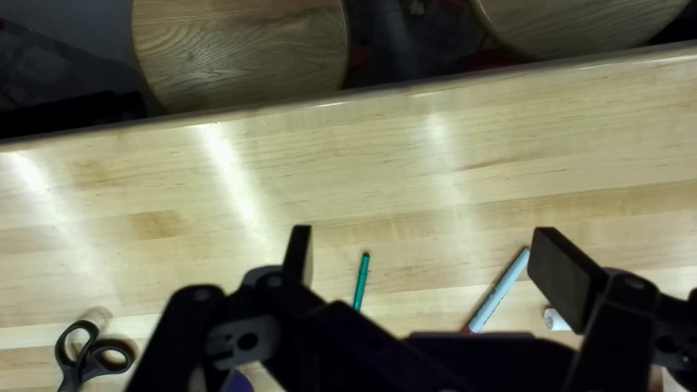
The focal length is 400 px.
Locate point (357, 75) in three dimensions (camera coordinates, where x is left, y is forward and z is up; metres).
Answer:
(-0.024, 1.170, 0.357)

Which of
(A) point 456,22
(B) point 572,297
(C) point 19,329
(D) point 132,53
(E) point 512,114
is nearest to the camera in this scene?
(B) point 572,297

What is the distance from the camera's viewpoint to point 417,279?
35.4 centimetres

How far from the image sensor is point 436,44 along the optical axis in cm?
112.6

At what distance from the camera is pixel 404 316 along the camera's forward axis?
368 mm

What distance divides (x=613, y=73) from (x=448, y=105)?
0.383 feet

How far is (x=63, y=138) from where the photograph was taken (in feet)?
1.10

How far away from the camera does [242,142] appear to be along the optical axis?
0.32m

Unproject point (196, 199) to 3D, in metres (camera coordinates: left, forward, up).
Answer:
(0.131, 0.343, -0.002)

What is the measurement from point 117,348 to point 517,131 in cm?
42.2

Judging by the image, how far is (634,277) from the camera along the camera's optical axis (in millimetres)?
116

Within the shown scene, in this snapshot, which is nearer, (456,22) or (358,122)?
(358,122)

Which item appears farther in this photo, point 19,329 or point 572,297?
point 19,329

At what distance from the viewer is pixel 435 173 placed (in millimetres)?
321

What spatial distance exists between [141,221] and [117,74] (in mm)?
1164

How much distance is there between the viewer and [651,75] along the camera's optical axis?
0.28 metres

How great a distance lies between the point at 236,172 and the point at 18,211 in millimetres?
208

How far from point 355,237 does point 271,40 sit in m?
0.41

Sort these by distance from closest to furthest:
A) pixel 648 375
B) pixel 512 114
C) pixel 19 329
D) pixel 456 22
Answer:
1. pixel 648 375
2. pixel 512 114
3. pixel 19 329
4. pixel 456 22

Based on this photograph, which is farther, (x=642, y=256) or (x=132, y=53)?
(x=132, y=53)

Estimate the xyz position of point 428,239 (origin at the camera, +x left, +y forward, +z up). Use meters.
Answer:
(-0.068, 0.341, -0.036)

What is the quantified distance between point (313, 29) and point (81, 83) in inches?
42.43

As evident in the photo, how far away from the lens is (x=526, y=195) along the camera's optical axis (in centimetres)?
32.2
